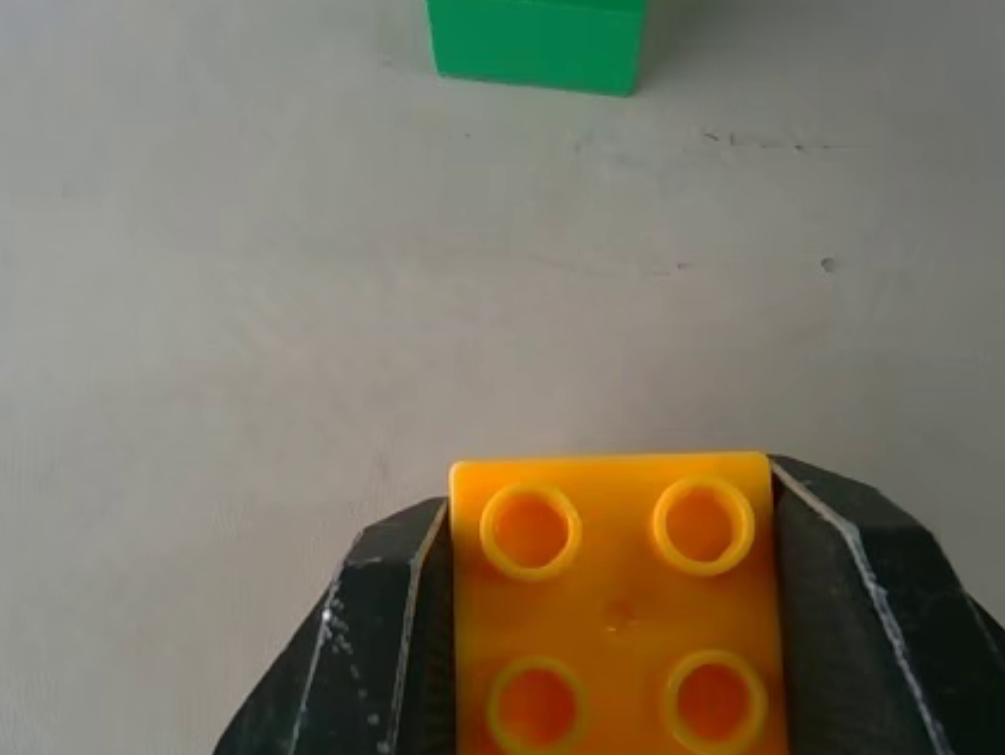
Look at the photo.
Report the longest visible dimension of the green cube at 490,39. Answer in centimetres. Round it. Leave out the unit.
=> 3
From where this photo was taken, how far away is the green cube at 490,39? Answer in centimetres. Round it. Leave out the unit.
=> 14
